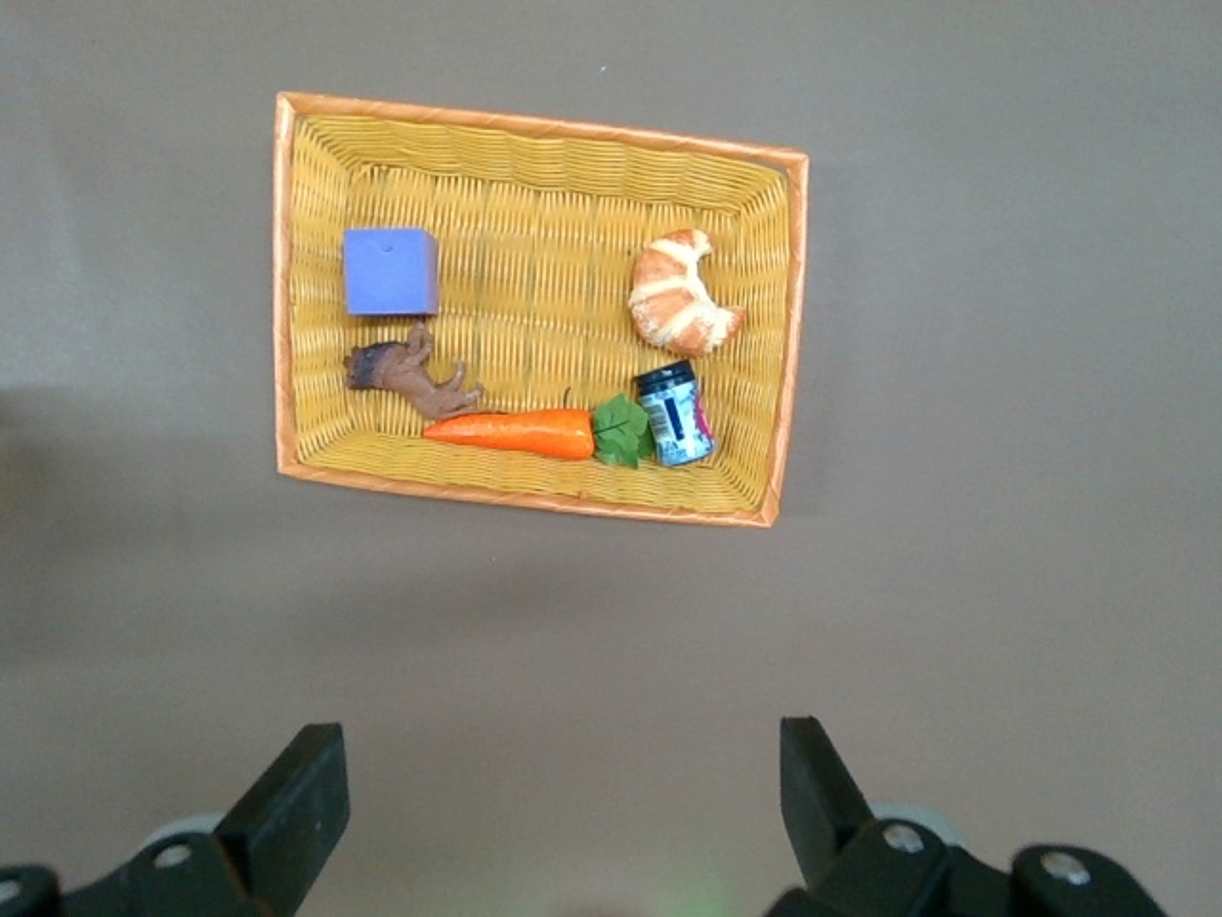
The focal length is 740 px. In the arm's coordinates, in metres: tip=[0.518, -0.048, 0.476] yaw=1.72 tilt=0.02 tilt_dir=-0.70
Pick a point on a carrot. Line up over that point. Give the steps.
Carrot: at (554, 430)
Going straight down, the gripper lands at: (605, 463)
Error right in the image ~ -0.041 m
Error up in the image ~ 0.027 m
Image right, in the arm's axes = (cos(yaw), sin(yaw)) = (cos(1.72), sin(1.72)) = (-0.149, 0.989)
Image up, in the arm's axes = (-sin(yaw), cos(yaw)) = (-0.989, -0.149)
Move = error right * image right + error up * image up = -0.041 * (-0.149, 0.989) + 0.027 * (-0.989, -0.149) = (-0.021, -0.045) m
Target = tip + move = (0.518, -0.048) + (-0.021, -0.045) = (0.497, -0.093) m
Length of the move = sqrt((-0.021)**2 + (-0.045)**2) = 0.050 m
Lined up to begin with (within 0.02 m)? 0.050 >= 0.02, so no
